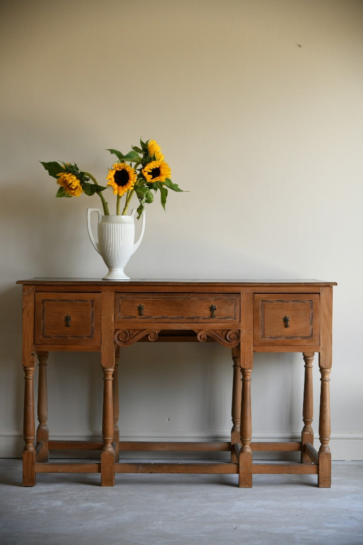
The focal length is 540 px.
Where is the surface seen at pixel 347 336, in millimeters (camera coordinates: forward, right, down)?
(2811, 862, 335)

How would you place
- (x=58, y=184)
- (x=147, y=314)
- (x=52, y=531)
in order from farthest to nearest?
1. (x=58, y=184)
2. (x=147, y=314)
3. (x=52, y=531)

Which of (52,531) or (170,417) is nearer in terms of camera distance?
(52,531)

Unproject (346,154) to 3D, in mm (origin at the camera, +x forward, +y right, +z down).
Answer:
(2805, 855, -612)

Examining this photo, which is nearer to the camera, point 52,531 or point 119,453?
point 52,531

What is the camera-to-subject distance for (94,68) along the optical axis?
2.79 meters

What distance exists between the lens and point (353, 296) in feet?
9.23

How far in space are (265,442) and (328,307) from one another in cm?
83

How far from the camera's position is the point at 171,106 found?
2.79 metres

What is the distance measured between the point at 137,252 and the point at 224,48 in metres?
1.15

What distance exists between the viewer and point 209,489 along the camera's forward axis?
2.36m

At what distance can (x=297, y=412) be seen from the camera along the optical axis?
281cm

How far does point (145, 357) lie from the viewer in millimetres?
2820

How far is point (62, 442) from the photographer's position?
2.66 meters

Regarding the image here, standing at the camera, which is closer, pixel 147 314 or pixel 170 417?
pixel 147 314

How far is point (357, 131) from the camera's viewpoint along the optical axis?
280 centimetres

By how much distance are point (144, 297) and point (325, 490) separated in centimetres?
115

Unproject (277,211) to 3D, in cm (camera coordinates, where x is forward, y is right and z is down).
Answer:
(281, 50, -32)

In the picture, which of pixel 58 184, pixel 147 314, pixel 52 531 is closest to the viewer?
pixel 52 531

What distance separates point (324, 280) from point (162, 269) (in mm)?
841

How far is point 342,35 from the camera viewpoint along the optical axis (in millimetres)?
2797

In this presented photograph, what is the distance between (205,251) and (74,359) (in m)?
0.89

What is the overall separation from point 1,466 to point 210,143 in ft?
6.28
